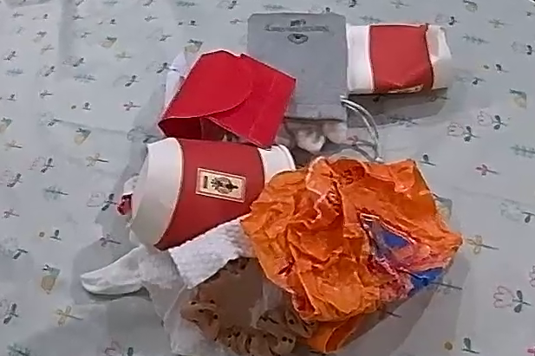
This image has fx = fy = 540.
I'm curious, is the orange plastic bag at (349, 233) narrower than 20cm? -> yes
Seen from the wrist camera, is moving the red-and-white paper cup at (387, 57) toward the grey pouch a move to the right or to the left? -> left
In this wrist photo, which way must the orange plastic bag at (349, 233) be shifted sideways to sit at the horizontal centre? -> left
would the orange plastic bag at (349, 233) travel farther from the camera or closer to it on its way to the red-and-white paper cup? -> farther
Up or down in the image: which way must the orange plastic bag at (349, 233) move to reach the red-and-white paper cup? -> up
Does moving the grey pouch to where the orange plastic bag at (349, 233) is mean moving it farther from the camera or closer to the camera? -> closer
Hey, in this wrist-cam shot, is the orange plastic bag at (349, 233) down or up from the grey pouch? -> down
